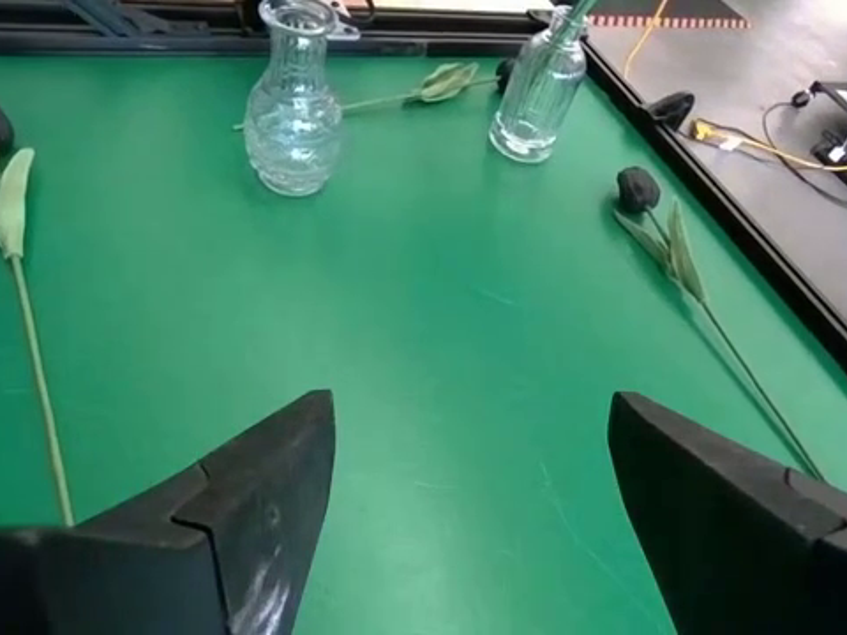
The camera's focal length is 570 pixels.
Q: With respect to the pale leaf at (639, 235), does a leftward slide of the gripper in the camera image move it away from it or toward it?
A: Away from it
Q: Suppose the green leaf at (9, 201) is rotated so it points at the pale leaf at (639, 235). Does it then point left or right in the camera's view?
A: Right
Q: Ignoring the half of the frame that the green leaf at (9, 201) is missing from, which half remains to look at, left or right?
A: Left
